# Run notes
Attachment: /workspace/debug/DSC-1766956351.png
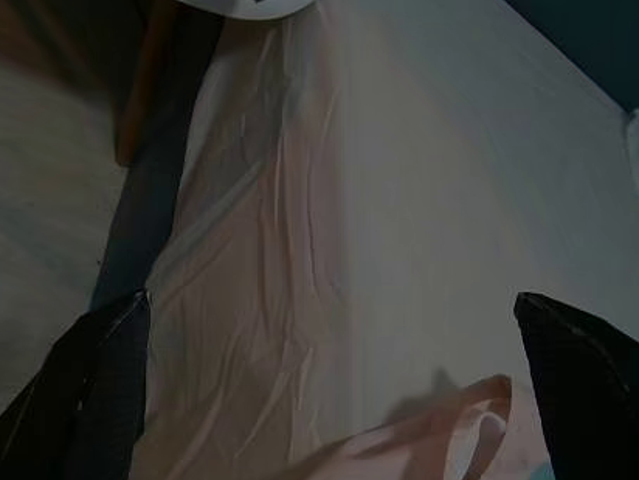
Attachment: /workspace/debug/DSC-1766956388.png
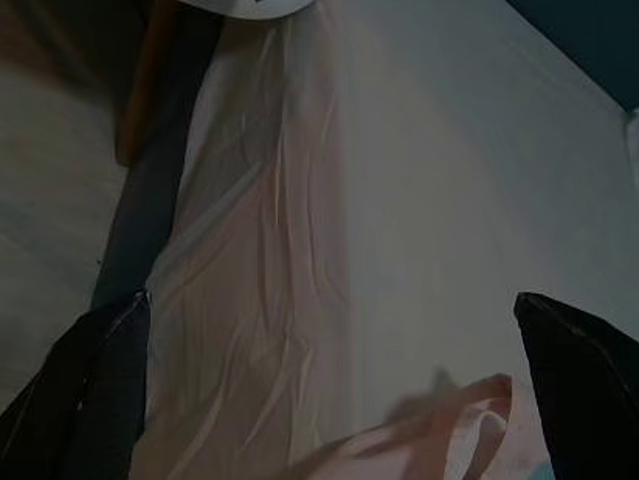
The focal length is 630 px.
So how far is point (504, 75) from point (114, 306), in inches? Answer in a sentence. The actual distance between point (504, 75) and point (114, 306) is close to 33.2 in.
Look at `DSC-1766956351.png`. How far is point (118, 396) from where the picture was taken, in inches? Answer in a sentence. From where the picture was taken, point (118, 396) is about 3.6 in away.
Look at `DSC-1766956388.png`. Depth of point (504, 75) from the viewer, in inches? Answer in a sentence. Point (504, 75) lies at roughly 33.8 in from the camera.
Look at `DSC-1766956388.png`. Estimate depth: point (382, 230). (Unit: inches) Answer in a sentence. Point (382, 230) has a depth from the camera of 19.9 in.
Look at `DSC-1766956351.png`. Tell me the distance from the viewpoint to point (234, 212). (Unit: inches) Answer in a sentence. By my estimate, point (234, 212) is 22.0 in from the camera.
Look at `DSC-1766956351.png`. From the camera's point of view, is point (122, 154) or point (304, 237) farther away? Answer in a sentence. Comparing point (304, 237) with point (122, 154), the object at greater depth is point (122, 154).
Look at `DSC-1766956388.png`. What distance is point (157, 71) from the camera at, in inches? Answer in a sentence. The distance between the lens and point (157, 71) is 33.3 in.
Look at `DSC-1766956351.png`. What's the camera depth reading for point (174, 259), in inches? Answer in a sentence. The camera is separated from point (174, 259) by 23.8 in.
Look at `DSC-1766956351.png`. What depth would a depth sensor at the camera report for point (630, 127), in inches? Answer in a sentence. Looking through the camera, point (630, 127) is about 44.7 in away.
